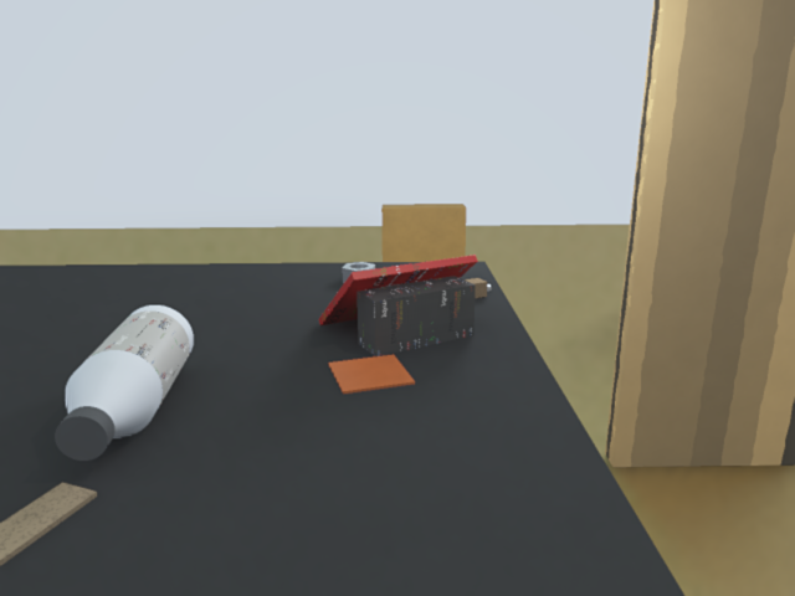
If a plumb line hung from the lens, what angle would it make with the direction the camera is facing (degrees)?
73°.
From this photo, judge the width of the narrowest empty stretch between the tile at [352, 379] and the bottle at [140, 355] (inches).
4.6 inches.
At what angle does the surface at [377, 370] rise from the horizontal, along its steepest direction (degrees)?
0°.
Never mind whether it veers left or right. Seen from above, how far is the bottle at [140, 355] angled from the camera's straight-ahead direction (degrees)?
6°.
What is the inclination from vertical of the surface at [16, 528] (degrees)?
90°.
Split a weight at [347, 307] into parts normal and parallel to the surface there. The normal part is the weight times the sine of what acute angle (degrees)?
51°.
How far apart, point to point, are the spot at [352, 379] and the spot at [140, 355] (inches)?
6.5 inches.
